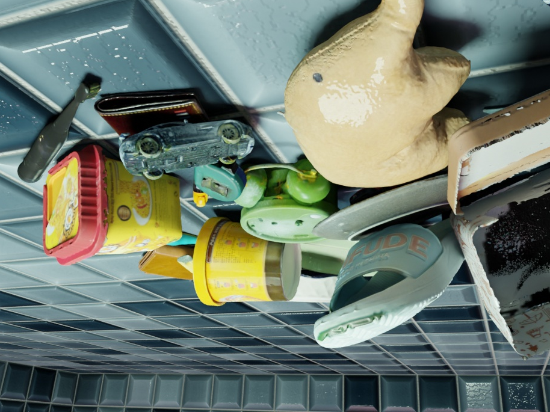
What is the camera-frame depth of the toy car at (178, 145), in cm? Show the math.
Opposite edges: (120, 158), (252, 131)
True size across the line of sight: about 12.2 cm
Size in the image = sqrt((252 - 120)^2 + (158 - 131)^2) = 135 px
Focal length: about 550 px
Depth = focal length * true size / size in the image = 550 * 12.2 / 135 = 49.7 cm
